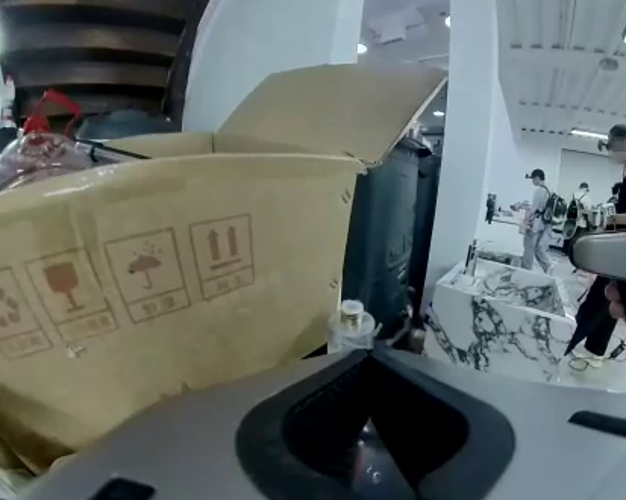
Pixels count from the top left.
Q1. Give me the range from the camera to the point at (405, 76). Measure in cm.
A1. The point at (405, 76) has a depth from the camera of 31.0 centimetres.

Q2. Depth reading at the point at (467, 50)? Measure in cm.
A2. From where the picture was taken, the point at (467, 50) is about 76.9 centimetres away.

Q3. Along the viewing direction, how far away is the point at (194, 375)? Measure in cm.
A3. The depth of the point at (194, 375) is 22.9 centimetres.

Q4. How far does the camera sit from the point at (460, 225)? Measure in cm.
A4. The camera is separated from the point at (460, 225) by 103.4 centimetres.

